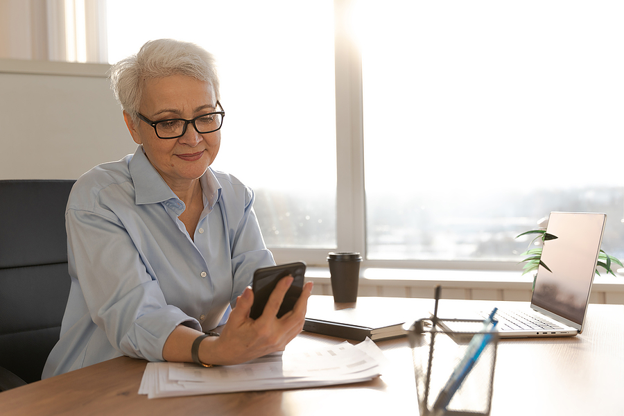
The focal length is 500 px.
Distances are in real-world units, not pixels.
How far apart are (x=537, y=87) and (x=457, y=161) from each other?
1.55ft

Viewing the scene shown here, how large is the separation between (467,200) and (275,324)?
177 centimetres

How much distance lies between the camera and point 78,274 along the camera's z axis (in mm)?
1027

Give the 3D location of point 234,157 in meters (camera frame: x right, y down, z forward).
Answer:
(-0.42, -0.27, 2.69)

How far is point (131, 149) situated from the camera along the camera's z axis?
6.73 ft

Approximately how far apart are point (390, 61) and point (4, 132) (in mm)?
1729

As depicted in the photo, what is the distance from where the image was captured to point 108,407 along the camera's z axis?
66 cm

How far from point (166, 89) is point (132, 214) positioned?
29 centimetres

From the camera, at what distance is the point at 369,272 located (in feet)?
7.72

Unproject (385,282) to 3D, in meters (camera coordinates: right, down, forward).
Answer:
(0.33, 0.33, 2.21)

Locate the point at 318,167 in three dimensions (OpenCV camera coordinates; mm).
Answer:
(34, -211, 2572)

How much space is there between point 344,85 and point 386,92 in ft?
0.71

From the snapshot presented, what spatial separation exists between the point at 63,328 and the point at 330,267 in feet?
2.25

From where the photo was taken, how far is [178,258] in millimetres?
1145

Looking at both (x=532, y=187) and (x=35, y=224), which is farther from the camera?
(x=532, y=187)

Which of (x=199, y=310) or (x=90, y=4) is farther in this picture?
(x=90, y=4)

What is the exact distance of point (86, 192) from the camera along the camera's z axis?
3.51 ft

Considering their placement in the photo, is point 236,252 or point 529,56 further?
point 529,56

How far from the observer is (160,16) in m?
2.70

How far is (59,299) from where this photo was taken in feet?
4.29

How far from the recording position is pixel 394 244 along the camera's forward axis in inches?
97.5
